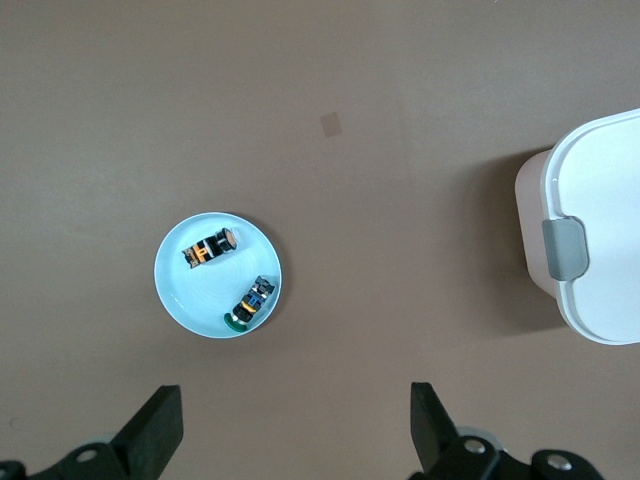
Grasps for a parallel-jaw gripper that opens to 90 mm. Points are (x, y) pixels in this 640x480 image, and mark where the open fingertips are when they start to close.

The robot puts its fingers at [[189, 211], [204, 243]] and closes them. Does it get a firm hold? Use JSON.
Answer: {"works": false, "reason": "finger_hits_object"}

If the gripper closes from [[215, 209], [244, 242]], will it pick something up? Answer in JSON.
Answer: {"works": false, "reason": "slips"}

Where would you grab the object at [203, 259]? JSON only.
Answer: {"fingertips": [[205, 231], [220, 262]]}

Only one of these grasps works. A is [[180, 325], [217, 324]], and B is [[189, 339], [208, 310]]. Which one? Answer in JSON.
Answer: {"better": "B", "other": "slips"}

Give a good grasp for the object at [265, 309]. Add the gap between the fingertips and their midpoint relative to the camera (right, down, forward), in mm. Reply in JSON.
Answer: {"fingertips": [[235, 296], [260, 331]], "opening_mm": 63, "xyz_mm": [-112, 102, 572]}

